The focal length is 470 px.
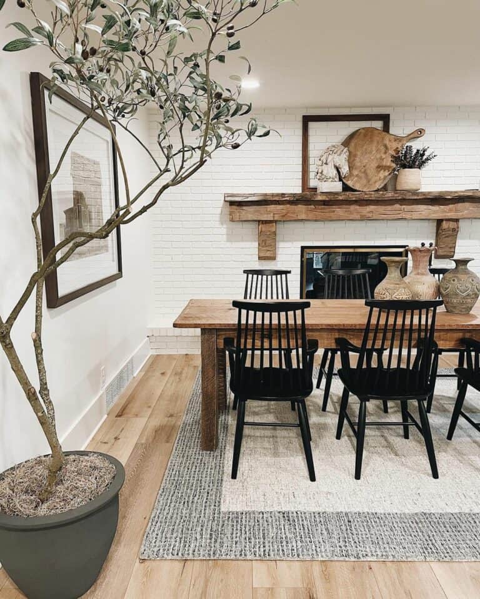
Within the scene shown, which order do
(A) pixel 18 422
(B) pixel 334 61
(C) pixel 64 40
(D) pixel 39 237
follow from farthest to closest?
(B) pixel 334 61, (C) pixel 64 40, (A) pixel 18 422, (D) pixel 39 237

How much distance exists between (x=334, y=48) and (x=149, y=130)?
225 centimetres

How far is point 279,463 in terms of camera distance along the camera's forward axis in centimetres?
256

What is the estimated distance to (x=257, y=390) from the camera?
2371 millimetres

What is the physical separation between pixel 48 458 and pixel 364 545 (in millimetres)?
1317

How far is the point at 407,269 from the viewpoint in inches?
184

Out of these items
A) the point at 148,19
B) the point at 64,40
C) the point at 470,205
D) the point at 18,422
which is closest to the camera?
the point at 148,19

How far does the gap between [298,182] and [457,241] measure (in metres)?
1.67

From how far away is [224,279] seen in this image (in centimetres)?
481

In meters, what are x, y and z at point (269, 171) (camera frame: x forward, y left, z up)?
(4.61, -0.29, 1.26)

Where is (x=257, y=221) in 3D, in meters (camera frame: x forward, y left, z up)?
(4.62, -0.18, 0.77)

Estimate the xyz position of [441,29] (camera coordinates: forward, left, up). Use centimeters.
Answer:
(260, -112, 150)

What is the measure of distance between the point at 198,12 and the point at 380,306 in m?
1.45

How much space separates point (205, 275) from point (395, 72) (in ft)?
8.18

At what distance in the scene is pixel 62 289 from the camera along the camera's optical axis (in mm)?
2436

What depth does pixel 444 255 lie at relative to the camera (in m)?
4.57

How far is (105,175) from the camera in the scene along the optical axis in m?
3.19

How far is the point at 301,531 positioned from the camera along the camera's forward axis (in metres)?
2.01

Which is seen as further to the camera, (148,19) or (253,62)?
(253,62)

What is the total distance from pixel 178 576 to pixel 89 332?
157 centimetres

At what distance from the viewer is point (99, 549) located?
1.66m

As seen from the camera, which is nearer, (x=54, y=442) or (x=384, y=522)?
(x=54, y=442)

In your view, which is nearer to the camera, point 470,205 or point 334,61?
point 334,61
